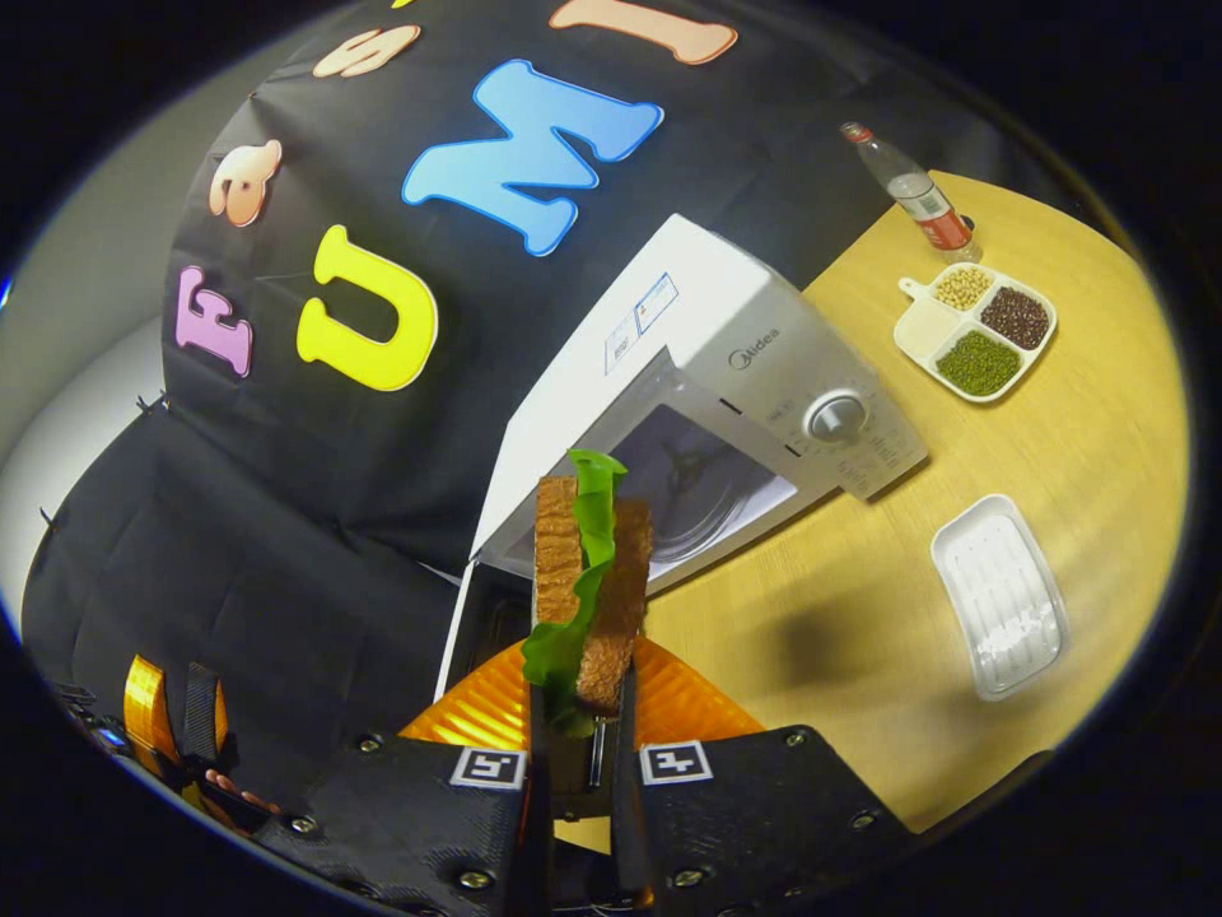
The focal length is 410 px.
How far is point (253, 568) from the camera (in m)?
0.870
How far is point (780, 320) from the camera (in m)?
0.183
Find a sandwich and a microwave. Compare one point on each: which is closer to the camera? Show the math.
Sandwich: at (591, 533), depth ≈ 11.3 cm
Microwave: at (704, 380), depth ≈ 21.9 cm
Compare the depths: 11.3 < 21.9
Closer to the camera: sandwich
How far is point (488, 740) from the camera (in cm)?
7.3
